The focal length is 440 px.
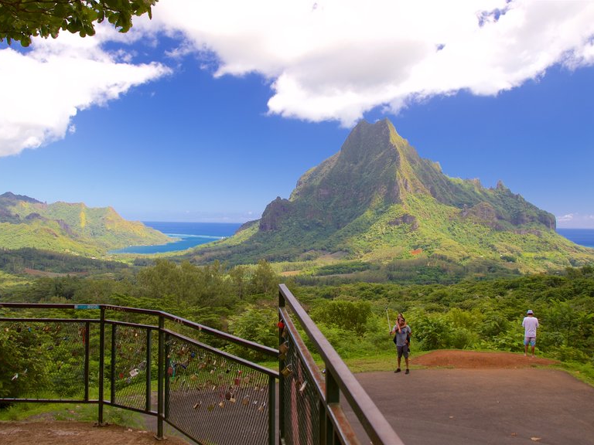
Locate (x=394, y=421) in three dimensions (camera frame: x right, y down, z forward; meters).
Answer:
(1.48, 3.07, 6.86)

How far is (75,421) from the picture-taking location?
3742mm

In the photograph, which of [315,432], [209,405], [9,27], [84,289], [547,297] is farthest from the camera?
[84,289]

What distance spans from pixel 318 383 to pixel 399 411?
7085 millimetres

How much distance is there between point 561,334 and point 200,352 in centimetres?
1708

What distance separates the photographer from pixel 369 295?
54962 millimetres

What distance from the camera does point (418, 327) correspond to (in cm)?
1523

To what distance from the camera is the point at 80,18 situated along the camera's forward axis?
86.1 inches

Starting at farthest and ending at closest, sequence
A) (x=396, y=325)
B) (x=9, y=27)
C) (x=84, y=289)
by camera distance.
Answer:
(x=84, y=289) > (x=396, y=325) > (x=9, y=27)

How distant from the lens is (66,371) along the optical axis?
4.70m

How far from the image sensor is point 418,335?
15.0m

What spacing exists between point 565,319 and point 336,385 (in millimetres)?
20018

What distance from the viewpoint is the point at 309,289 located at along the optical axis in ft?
215

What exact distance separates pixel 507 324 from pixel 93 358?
15.6 m

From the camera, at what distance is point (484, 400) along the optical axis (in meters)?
8.30

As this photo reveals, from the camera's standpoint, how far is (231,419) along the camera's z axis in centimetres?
261

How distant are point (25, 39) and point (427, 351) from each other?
1348 centimetres

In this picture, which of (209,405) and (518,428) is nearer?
(209,405)

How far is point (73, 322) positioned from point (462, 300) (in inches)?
1501

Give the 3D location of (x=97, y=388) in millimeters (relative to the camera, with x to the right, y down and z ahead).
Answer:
(-3004, 2502, 6475)

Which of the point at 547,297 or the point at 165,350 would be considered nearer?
the point at 165,350

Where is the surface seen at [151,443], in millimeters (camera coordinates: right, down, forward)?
(-1095, 1655, 3253)

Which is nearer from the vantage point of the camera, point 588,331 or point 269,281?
point 588,331
